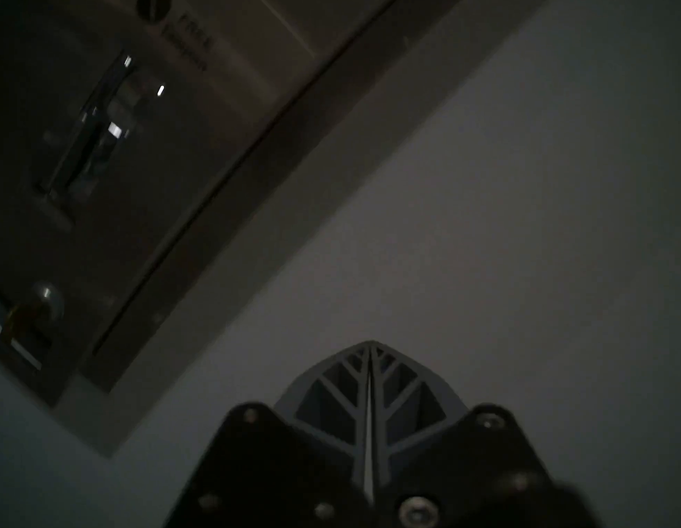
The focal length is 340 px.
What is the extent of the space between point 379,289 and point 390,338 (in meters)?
0.041

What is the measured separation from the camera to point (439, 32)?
0.590 ft

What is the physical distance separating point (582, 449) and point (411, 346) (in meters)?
0.226

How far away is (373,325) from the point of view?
0.785 ft

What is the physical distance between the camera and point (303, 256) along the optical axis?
221 millimetres

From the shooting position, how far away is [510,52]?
7.22 inches

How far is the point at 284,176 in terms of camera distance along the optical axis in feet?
0.633

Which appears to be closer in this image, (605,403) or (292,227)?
(292,227)

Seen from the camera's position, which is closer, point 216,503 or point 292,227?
point 216,503

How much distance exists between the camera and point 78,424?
0.859 feet

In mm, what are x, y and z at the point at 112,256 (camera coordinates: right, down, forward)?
(-113, -3, 163)

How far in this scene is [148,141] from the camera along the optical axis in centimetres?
14.8

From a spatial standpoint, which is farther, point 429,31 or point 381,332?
point 381,332

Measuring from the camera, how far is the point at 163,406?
256 mm

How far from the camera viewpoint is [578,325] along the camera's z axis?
24.5 cm

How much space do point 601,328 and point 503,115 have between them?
0.192 m

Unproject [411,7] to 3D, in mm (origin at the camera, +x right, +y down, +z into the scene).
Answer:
(37, -138, 163)

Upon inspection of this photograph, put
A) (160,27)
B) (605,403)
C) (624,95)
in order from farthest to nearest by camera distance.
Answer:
(605,403) → (624,95) → (160,27)

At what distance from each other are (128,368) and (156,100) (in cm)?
19.6

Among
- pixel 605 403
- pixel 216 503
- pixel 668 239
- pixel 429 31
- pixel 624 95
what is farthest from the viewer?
pixel 605 403

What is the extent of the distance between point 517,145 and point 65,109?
258mm

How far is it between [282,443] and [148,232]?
13.1cm

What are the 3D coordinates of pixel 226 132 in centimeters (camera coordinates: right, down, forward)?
(-4.9, -5.6, 14.3)
